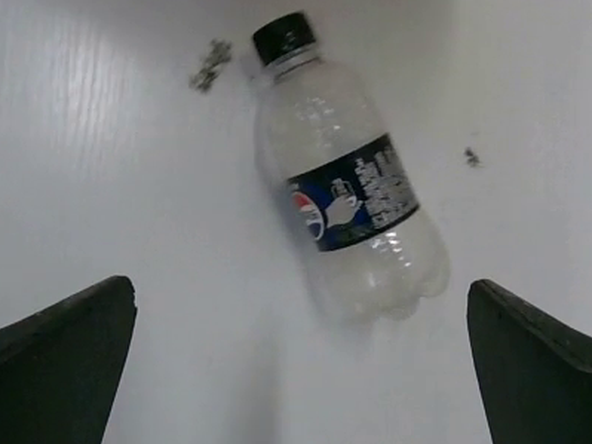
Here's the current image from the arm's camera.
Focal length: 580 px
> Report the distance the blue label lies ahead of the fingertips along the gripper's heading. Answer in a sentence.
In the gripper's forward direction, the gap from the tips to the blue label measures 11.3 centimetres.
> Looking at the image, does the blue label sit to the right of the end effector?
Yes
